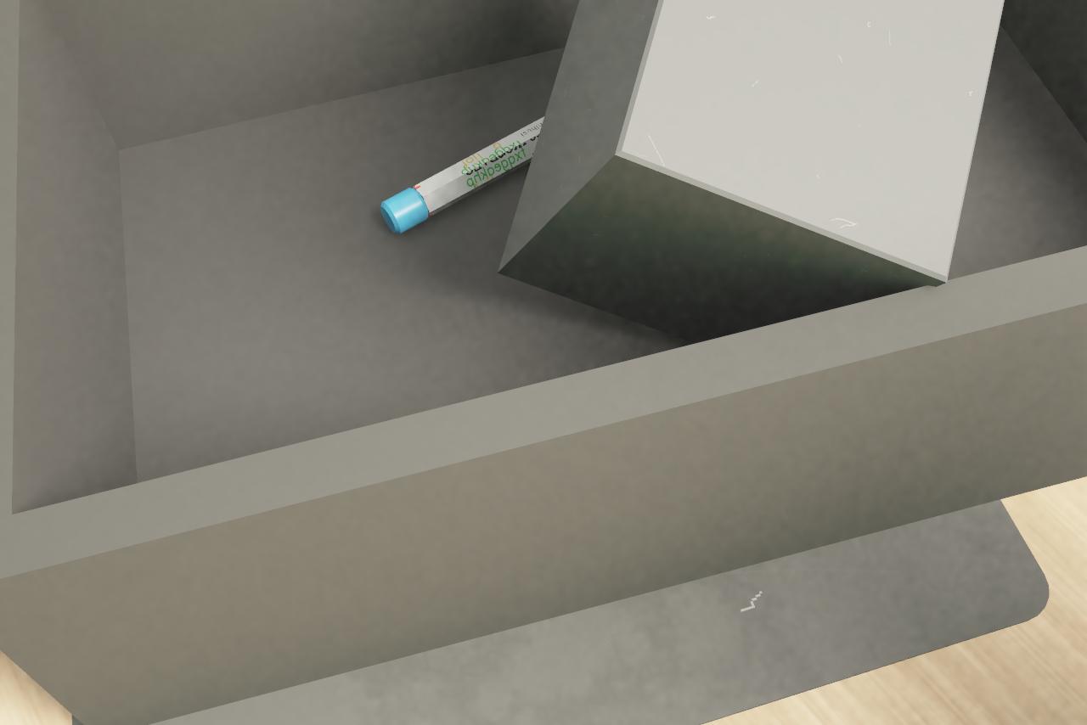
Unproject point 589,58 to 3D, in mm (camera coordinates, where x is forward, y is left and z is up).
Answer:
(280, -10, 69)

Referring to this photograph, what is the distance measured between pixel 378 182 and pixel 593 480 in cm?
16.0

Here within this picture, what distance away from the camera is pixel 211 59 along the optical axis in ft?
1.21

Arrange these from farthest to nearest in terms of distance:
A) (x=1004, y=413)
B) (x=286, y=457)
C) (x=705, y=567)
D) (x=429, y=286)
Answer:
(x=429, y=286)
(x=705, y=567)
(x=1004, y=413)
(x=286, y=457)

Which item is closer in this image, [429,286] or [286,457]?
[286,457]

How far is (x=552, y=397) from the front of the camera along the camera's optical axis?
9.11 inches

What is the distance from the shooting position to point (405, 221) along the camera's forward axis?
1.148ft

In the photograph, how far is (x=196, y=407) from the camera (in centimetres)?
32.6

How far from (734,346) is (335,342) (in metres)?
0.14

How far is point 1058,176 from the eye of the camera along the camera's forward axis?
0.35m

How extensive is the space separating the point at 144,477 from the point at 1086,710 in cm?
22.7

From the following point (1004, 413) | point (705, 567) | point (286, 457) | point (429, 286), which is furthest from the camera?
point (429, 286)

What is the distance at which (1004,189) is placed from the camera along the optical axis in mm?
346

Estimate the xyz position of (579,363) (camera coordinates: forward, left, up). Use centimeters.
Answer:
(32.4, -0.9, 0.0)

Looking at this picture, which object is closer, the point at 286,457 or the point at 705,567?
the point at 286,457

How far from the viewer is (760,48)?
0.23 m

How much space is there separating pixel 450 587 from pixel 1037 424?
0.13 metres

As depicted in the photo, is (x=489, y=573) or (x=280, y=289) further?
(x=280, y=289)

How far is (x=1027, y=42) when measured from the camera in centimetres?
37.2

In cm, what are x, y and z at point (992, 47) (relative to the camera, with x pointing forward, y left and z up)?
(24.7, -8.9, 6.2)

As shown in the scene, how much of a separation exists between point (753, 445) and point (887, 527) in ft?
0.21

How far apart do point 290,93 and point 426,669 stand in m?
0.19

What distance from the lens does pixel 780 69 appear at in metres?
0.23
